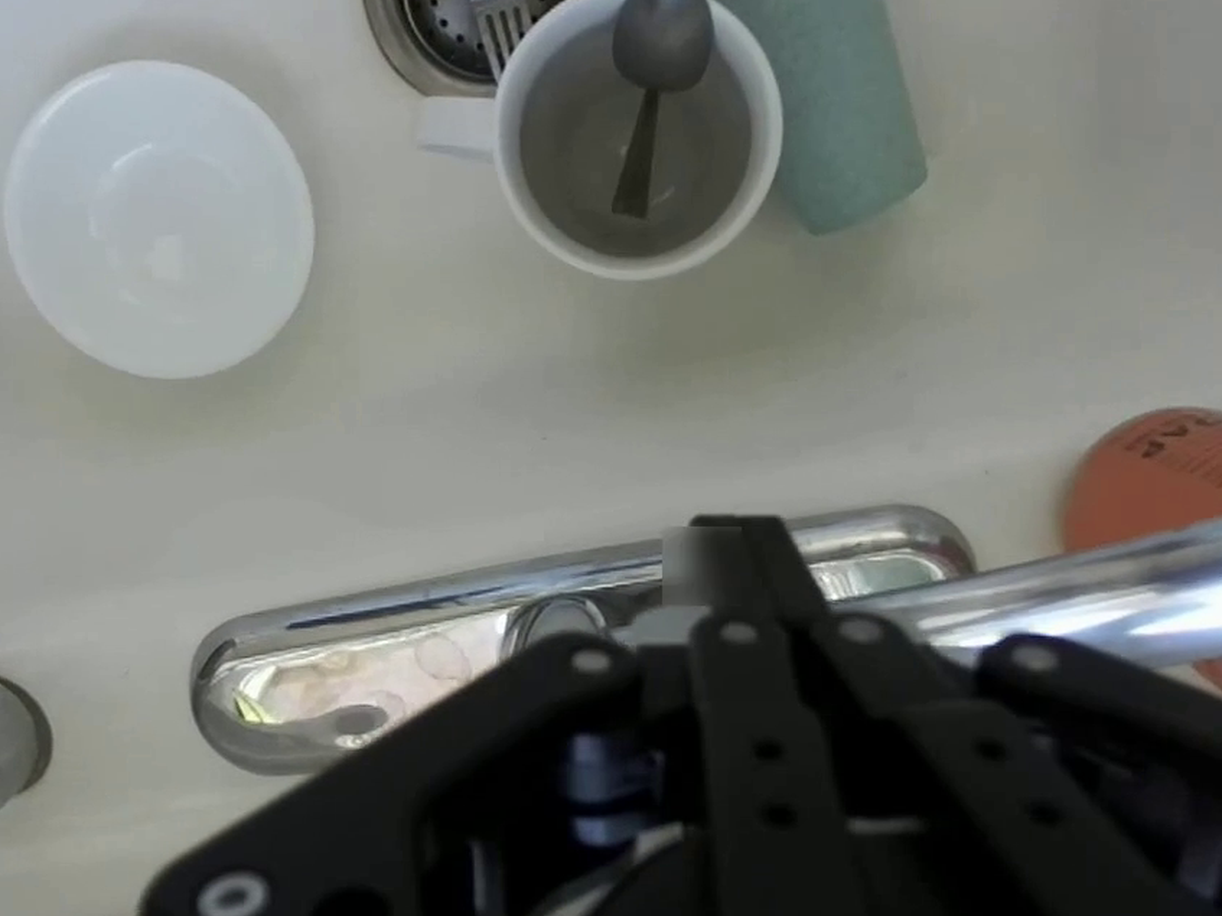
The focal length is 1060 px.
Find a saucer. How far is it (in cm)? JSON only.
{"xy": [159, 219], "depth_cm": 48.7}
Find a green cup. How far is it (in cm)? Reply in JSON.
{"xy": [824, 85], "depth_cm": 42.3}
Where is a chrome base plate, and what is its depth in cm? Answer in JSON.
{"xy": [429, 664], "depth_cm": 33.8}
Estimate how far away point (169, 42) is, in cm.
48.8
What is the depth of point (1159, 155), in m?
0.432
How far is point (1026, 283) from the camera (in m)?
0.482
